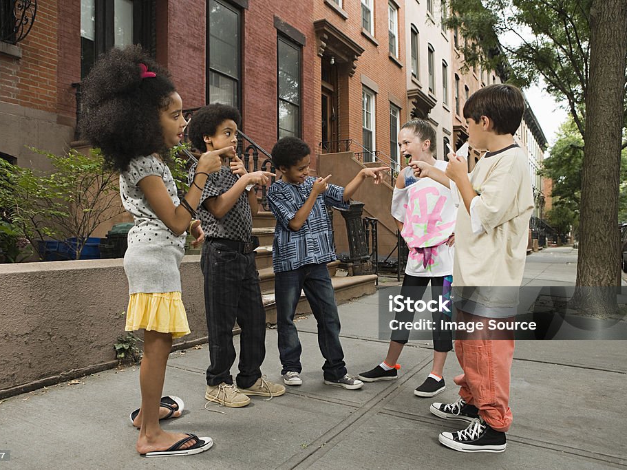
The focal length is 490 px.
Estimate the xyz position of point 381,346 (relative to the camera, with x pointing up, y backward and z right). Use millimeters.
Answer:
(-1107, -4900, 677)

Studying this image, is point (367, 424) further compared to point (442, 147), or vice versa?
point (442, 147)

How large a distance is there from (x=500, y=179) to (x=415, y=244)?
110 centimetres

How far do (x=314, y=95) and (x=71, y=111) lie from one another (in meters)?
6.58

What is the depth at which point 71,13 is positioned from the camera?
706 cm

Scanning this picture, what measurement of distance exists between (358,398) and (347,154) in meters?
9.41

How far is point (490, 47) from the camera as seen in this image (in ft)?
43.4

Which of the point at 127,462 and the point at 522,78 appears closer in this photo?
the point at 127,462

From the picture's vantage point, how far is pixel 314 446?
2.61 meters

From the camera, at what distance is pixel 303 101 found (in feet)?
39.0

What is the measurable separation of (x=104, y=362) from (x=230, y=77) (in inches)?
283

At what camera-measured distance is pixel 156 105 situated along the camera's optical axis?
2.44 m

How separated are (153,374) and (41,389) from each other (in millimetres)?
1515

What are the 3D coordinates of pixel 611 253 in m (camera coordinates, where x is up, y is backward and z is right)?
(-0.24, -6.44, 3.88)

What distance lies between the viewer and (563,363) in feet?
14.1

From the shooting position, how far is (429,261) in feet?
11.2

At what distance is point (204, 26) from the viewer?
9009mm

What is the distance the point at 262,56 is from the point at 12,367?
8660mm

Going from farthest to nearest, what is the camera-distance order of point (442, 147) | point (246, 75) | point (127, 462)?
point (442, 147), point (246, 75), point (127, 462)

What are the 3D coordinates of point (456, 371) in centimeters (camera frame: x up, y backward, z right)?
(-113, -409, 118)

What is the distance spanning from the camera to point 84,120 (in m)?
2.42

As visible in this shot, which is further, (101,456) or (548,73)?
(548,73)

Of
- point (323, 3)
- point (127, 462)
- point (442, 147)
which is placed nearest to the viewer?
point (127, 462)
